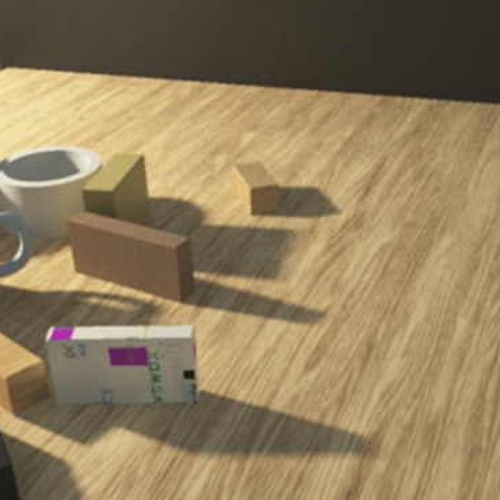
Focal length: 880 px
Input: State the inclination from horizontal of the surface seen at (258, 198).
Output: 90 deg
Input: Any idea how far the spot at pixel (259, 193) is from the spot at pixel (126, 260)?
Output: 162 millimetres
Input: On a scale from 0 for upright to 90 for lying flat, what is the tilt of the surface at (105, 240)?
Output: 0 deg
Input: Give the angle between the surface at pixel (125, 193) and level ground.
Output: 90 deg
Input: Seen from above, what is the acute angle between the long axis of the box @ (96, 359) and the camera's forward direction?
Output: 87 deg
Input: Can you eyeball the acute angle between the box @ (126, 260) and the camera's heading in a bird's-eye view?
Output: 57 deg
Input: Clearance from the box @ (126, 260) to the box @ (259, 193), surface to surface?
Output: 137 millimetres
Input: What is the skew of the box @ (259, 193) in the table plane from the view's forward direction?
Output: 14 deg
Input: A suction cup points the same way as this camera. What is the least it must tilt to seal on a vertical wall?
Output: 27 deg
